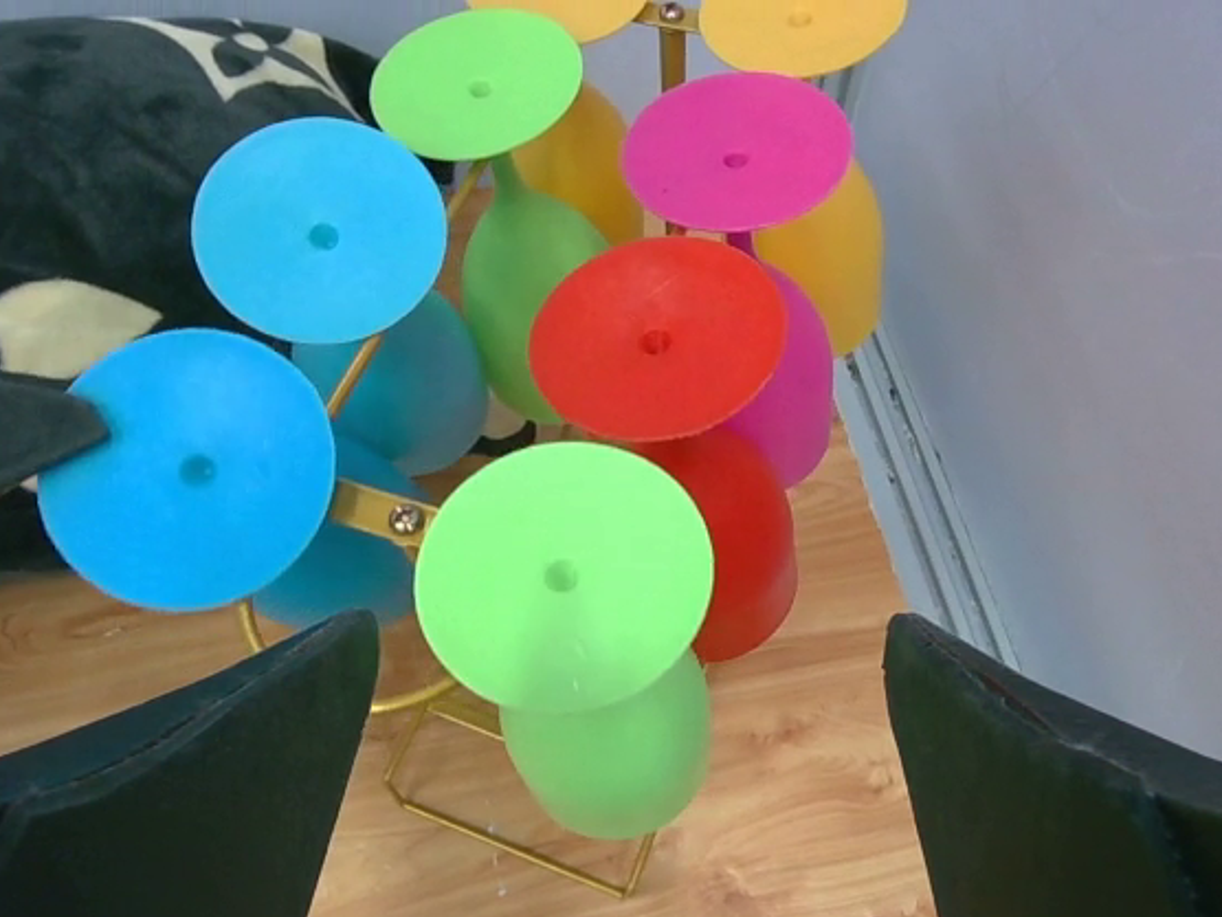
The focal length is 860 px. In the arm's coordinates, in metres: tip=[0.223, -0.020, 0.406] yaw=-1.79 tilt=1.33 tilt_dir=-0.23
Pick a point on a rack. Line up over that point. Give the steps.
Rack: at (517, 847)
Going straight down, the gripper lands at: (635, 782)
Gap right in the image: about -0.072 m
Gap up in the image: about 0.003 m
Image right, in the arm's axes = (cos(yaw), sin(yaw)) = (cos(-1.79), sin(-1.79)) = (-0.217, -0.976)
Image up, in the arm's axes = (-sin(yaw), cos(yaw)) = (0.976, -0.217)
Move = gap right * image right + gap up * image up = -0.072 * (-0.217, -0.976) + 0.003 * (0.976, -0.217) = (0.019, 0.070) m
Target = tip + move = (0.223, -0.020) + (0.019, 0.070) = (0.242, 0.050) m
Distance to move = sqrt(0.019^2 + 0.070^2) = 0.073 m
Lined up already (within 0.02 m)? 0.073 >= 0.02, so no
